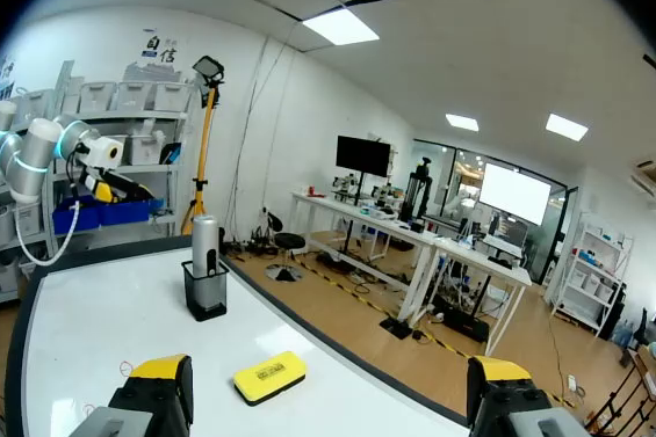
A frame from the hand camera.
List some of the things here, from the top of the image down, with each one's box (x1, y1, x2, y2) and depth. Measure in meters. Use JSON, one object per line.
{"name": "white storage bin", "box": [154, 82, 190, 112], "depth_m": 1.229}
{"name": "black monitor", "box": [336, 136, 390, 177], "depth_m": 2.413}
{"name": "large white screen", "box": [480, 163, 550, 225], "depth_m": 1.457}
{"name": "white desk", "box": [289, 192, 438, 321], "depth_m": 1.737}
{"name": "black stool", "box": [265, 233, 305, 282], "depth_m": 2.100}
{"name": "white desk", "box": [410, 239, 532, 355], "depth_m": 1.279}
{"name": "black mesh pen holder", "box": [181, 261, 229, 322], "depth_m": 0.409}
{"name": "yellow whiteboard eraser", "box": [233, 351, 307, 406], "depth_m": 0.291}

